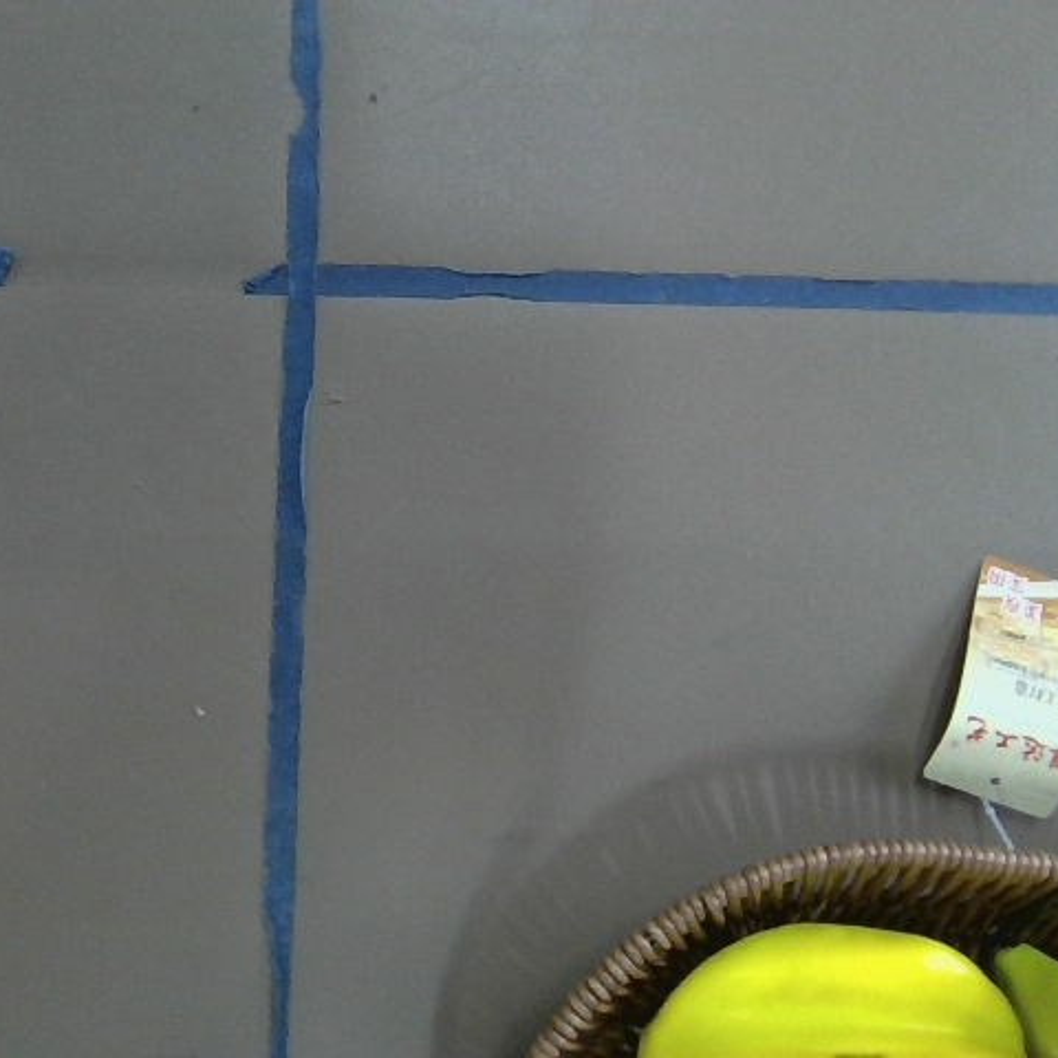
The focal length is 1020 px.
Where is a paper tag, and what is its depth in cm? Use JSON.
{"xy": [1017, 732], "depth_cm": 30.8}
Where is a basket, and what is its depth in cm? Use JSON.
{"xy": [977, 898], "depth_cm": 28.5}
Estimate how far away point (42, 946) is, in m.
0.307
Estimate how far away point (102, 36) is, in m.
0.315
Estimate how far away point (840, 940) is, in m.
0.271
